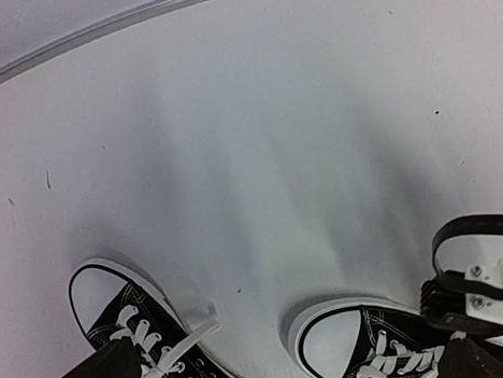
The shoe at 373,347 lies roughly 22.8 centimetres from the fingertips.
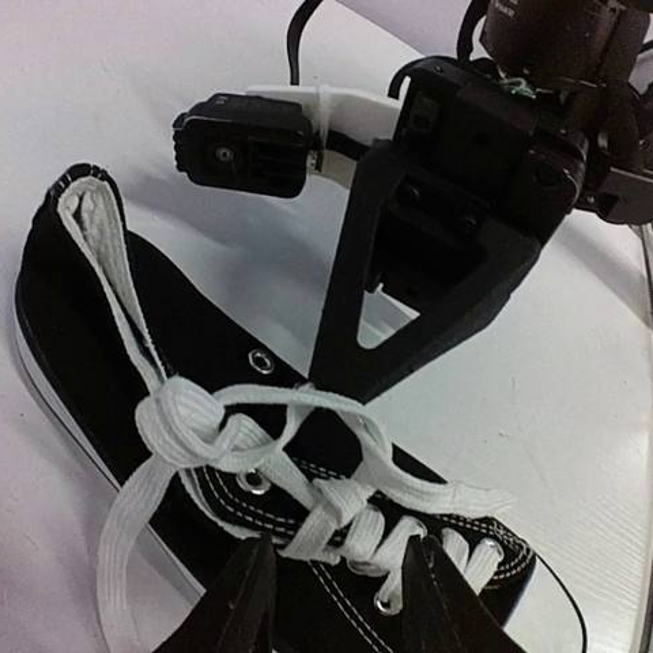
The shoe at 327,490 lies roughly 2.0 centimetres from the fingertips.
